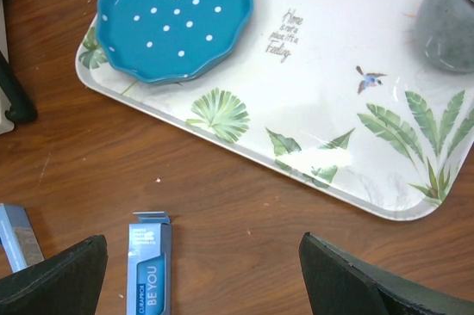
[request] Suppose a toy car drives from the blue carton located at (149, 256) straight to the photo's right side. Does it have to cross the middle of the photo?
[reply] Yes
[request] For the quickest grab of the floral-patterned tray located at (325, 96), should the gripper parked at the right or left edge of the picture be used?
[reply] Right
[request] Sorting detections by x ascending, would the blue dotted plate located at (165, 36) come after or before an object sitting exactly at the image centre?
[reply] Before
